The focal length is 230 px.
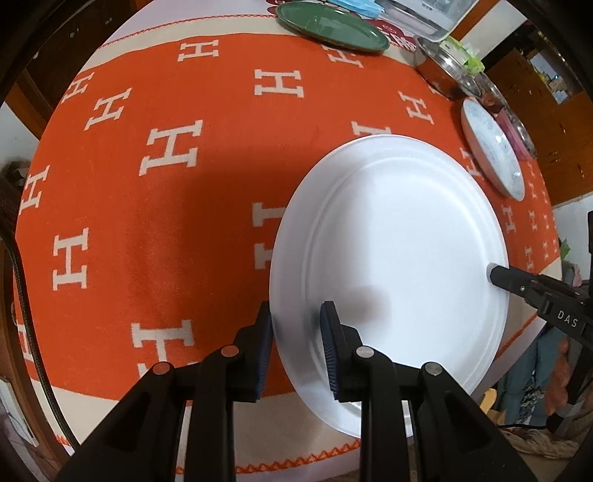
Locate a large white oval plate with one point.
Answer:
(400, 244)

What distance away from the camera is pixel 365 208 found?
143 mm

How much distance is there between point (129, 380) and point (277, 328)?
0.12 metres

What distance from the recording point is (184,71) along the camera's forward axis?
15.3cm

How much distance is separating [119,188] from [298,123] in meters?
0.15

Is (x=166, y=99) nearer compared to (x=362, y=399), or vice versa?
(x=362, y=399)

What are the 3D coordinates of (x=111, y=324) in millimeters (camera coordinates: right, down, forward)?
(-124, 50, 111)

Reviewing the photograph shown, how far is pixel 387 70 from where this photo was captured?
0.719 ft

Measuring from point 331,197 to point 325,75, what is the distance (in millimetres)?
165

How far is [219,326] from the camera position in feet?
0.42

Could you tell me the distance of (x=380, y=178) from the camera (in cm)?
14.4

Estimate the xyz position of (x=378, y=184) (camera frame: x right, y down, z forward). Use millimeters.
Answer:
(57, -46, 144)

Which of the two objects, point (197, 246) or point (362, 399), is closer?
point (362, 399)

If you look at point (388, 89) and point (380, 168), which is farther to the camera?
point (388, 89)

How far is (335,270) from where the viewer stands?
133mm

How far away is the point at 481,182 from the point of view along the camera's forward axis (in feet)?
0.72

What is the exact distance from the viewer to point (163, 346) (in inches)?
4.64
